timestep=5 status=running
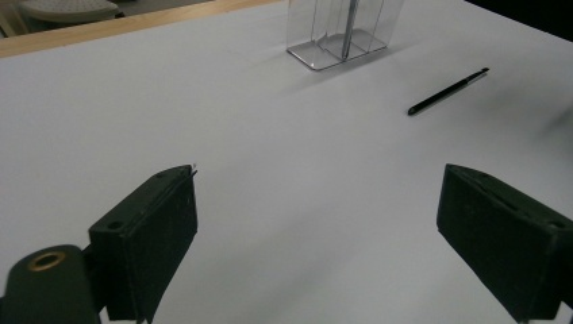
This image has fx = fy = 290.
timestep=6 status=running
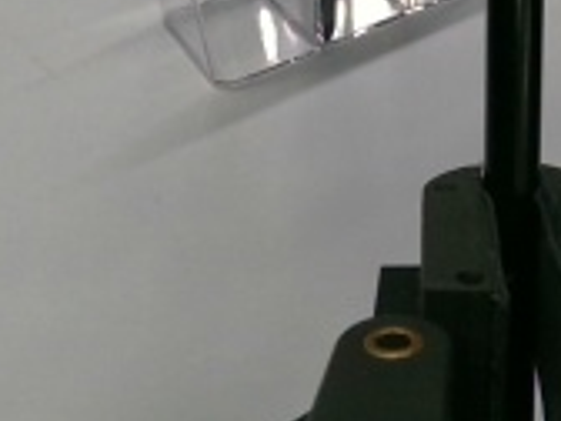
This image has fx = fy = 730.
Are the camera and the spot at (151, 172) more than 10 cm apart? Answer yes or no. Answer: yes
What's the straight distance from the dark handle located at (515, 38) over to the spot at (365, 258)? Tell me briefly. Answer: Estimated: 14.7 cm.
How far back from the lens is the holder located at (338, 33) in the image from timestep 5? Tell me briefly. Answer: About 29.9 cm from the camera.
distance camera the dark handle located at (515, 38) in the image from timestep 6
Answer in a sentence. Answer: It's 7.8 cm away.
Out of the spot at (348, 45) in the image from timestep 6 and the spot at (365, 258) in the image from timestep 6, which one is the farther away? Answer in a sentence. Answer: The spot at (348, 45) in the image from timestep 6 is further away.
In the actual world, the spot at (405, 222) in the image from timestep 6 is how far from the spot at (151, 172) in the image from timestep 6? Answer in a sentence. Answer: My estimate is 8.7 cm.
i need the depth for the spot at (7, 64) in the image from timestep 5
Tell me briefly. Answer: Roughly 29.3 cm.
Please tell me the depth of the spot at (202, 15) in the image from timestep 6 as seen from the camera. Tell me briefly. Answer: 25.3 cm.
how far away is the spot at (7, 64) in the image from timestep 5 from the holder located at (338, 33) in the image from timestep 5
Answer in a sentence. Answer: It's about 33.5 cm.
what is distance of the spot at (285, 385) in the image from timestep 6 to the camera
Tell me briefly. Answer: 19.8 cm from the camera.
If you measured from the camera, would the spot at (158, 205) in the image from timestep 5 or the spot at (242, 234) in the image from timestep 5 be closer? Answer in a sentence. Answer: The spot at (158, 205) in the image from timestep 5 sits closer.
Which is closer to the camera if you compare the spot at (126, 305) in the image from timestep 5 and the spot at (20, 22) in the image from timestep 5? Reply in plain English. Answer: Should be the spot at (126, 305) in the image from timestep 5.
